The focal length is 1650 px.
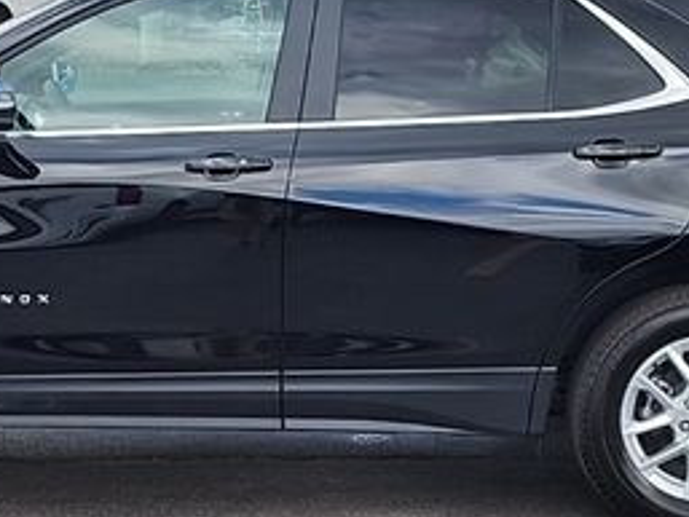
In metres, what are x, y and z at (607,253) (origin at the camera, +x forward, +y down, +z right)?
(5.25, -0.02, 0.82)

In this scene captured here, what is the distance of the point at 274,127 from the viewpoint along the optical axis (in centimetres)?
520

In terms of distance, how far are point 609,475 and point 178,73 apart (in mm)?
1884

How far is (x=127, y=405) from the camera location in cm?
522

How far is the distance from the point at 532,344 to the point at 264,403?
873 mm

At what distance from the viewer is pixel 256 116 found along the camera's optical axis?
5227mm

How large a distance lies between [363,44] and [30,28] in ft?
3.52

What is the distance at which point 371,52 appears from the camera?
531cm

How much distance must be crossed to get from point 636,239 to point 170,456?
1.98 metres

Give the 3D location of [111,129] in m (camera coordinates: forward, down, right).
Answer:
(5.20, -0.41, -0.74)

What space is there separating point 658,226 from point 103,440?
7.69 ft

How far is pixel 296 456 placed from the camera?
6.22 m

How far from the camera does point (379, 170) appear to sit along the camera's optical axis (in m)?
5.19

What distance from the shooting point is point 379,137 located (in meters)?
5.23

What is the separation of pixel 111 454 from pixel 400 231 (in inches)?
65.0

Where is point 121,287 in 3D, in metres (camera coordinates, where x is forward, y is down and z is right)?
(5.15, 0.09, -0.70)

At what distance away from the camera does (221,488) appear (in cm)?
579

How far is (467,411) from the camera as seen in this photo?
17.4 feet
